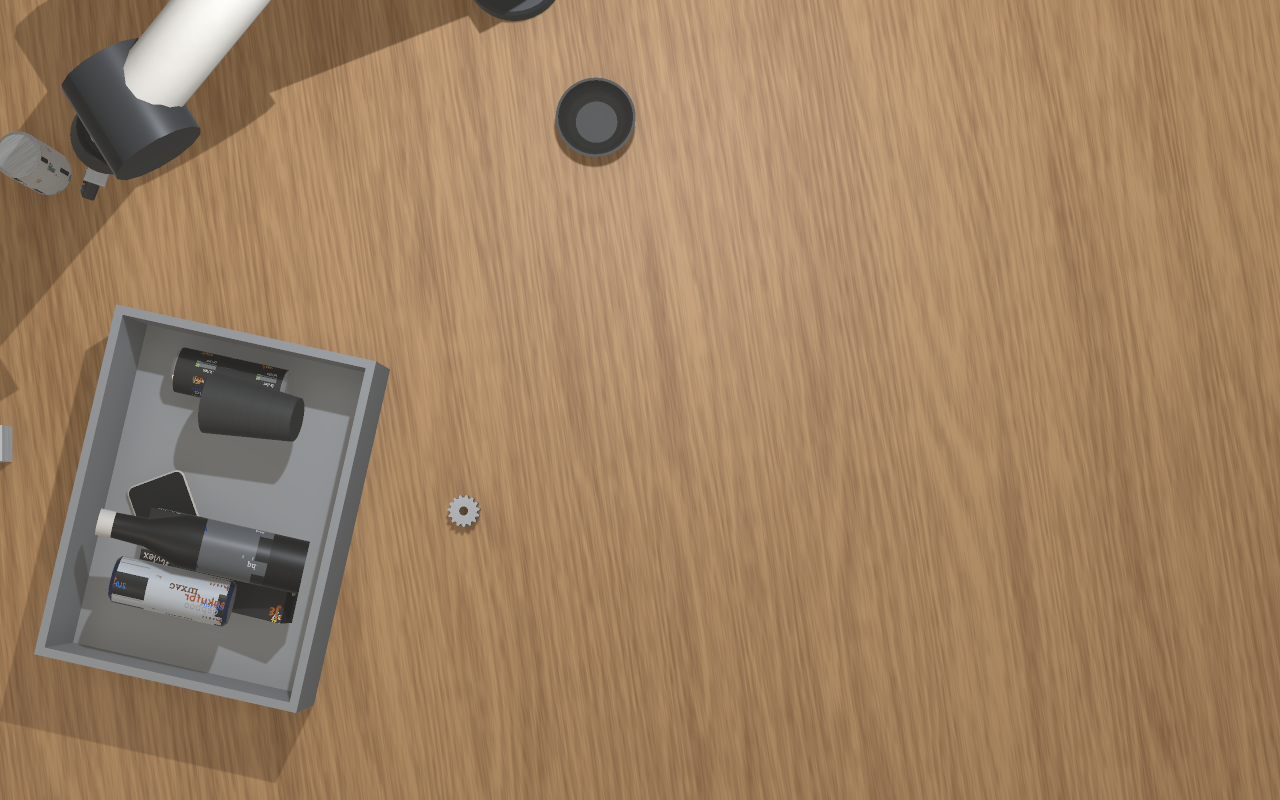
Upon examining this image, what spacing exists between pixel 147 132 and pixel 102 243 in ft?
2.062

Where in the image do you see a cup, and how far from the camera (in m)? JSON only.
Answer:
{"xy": [248, 410], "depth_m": 2.506}

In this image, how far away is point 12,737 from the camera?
8.557ft

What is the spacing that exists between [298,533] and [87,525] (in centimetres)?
23.9

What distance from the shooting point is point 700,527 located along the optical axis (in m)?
2.608

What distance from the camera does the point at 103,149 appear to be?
2.065m

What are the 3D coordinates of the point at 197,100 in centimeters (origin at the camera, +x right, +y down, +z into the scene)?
(-52.3, -35.4, 265.0)

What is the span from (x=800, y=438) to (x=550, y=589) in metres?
0.340

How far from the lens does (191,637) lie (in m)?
2.608

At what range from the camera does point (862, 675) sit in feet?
8.510

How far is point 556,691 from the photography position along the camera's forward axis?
259.9 centimetres

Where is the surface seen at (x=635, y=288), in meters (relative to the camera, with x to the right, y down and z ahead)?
(-0.005, -0.131, 2.626)

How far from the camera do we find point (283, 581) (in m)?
2.488

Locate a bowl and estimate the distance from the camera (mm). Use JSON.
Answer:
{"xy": [595, 117], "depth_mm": 2635}

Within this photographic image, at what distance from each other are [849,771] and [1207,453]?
1.822 feet

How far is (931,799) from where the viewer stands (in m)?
2.584
